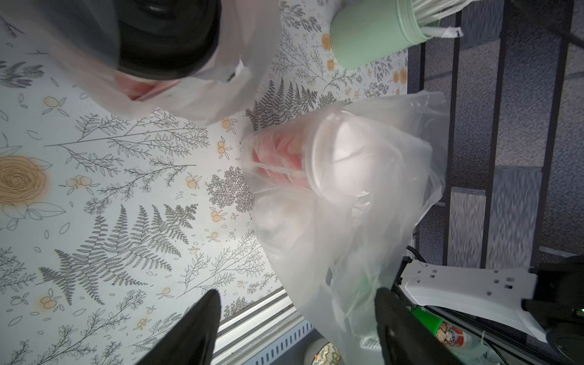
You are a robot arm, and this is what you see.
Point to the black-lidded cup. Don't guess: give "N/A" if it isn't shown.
[168, 38]
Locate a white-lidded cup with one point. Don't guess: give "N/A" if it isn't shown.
[341, 165]
